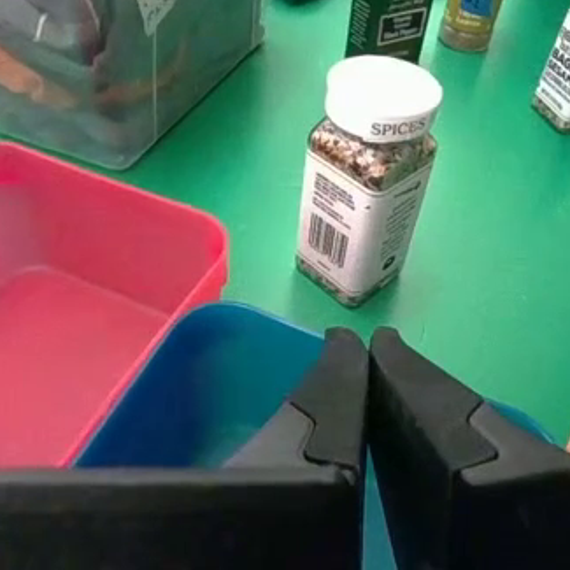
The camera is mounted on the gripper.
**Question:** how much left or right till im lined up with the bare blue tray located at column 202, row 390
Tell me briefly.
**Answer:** Approximately 51 millimetres to the left.

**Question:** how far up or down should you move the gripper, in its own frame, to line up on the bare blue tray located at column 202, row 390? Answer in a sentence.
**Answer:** Shift 66 millimetres down.

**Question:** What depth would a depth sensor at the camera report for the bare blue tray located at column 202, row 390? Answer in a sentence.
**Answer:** I'd say 218 millimetres.

